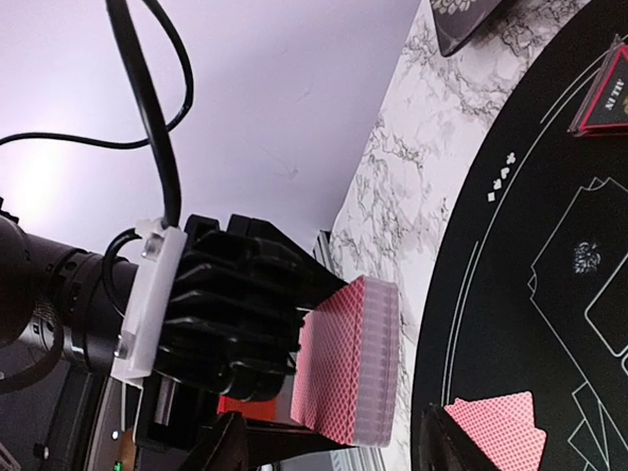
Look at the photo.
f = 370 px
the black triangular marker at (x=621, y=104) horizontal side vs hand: right
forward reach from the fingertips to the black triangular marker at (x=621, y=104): 4in
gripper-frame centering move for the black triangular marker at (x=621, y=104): right by 6in, then up by 4in
